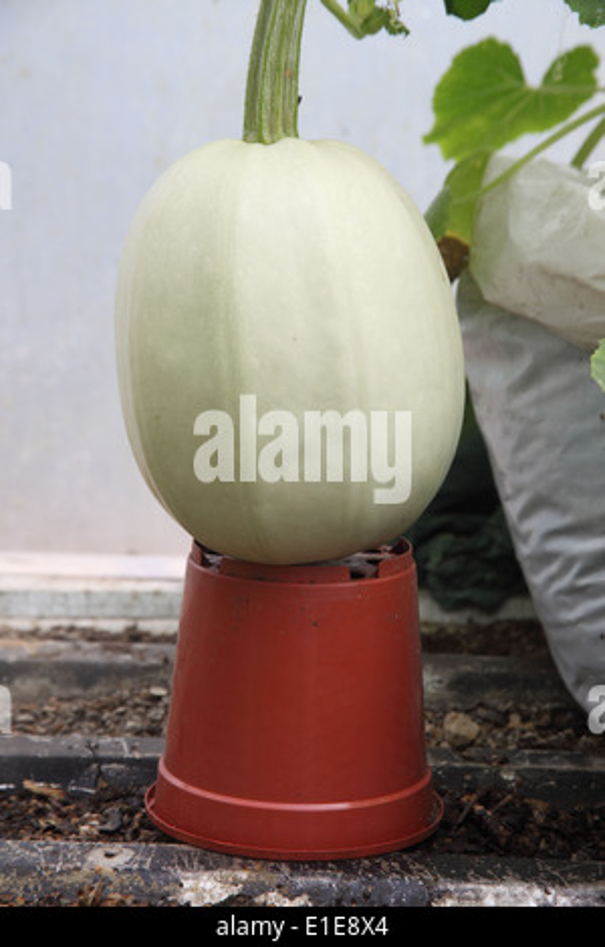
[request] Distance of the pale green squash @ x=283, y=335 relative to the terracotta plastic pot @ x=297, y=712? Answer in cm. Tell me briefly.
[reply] 20.1 centimetres or so.
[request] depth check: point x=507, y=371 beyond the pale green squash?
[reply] Yes.
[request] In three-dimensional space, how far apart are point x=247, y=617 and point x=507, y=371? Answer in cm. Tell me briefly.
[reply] Roughly 30.0 centimetres in a straight line.
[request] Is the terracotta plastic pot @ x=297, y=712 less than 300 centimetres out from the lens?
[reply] Yes.
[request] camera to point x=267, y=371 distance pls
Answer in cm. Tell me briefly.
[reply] About 97.9 centimetres.
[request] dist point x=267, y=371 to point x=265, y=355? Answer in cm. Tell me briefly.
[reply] Straight line: 0.8 centimetres.
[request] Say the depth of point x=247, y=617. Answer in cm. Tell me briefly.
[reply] It's roughly 103.8 centimetres from the lens.
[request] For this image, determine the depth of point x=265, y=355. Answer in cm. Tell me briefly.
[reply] It's 97.7 centimetres away.
